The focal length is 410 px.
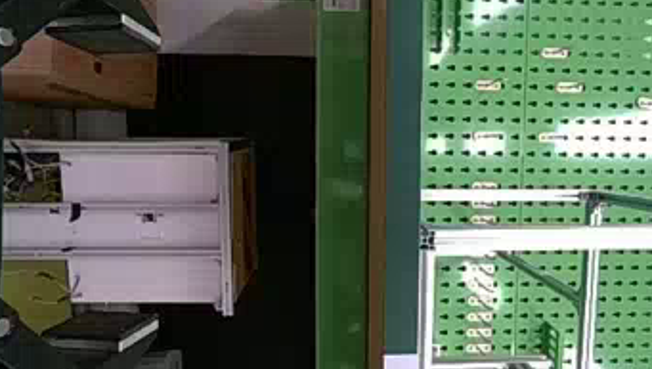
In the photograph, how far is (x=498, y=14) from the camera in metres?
1.179

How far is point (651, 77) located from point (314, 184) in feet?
3.529

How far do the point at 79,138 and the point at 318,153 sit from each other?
91.7 cm

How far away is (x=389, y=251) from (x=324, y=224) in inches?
5.54

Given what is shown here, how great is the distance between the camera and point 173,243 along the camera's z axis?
872 mm

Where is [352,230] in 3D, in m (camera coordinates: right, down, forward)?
(0.031, 0.053, 0.474)

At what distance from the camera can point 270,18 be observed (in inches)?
51.20

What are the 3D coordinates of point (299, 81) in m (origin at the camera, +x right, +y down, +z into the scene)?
(-0.080, -0.316, 1.266)

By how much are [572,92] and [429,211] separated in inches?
22.08

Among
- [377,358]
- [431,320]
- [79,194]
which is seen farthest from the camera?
[79,194]

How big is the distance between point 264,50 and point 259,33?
0.057 metres

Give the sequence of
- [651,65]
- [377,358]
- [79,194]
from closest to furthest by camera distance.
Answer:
[377,358] → [79,194] → [651,65]

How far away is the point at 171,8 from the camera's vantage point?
1.300m

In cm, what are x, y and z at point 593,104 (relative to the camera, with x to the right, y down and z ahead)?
(81.0, -24.3, 119.8)

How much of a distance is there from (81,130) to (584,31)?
1453mm

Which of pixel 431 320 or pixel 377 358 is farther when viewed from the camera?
pixel 377 358

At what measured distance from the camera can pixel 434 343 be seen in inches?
49.44

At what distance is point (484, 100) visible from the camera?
3.934ft

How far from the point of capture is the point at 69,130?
3.711ft

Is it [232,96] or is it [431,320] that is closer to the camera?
[431,320]

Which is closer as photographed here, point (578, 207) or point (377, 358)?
point (377, 358)

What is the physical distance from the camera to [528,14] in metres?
1.179

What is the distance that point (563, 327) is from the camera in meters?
1.251
